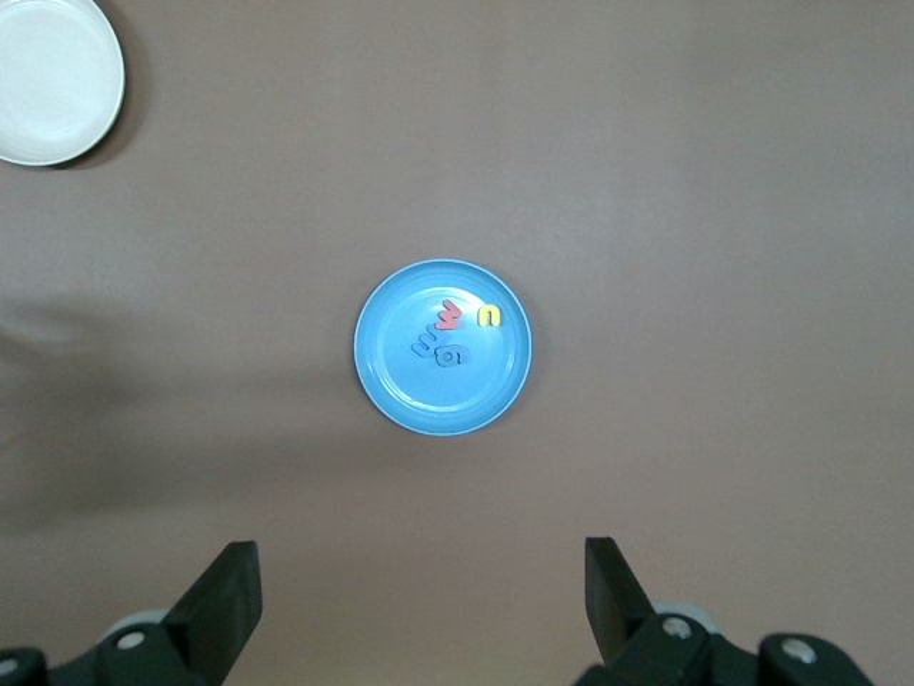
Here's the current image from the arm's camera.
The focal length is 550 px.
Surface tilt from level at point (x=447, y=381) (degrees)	1°
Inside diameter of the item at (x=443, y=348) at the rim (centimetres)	18.5 centimetres
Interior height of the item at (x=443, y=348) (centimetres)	1.8 centimetres
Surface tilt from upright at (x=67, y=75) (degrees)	89°
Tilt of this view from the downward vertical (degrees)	5°
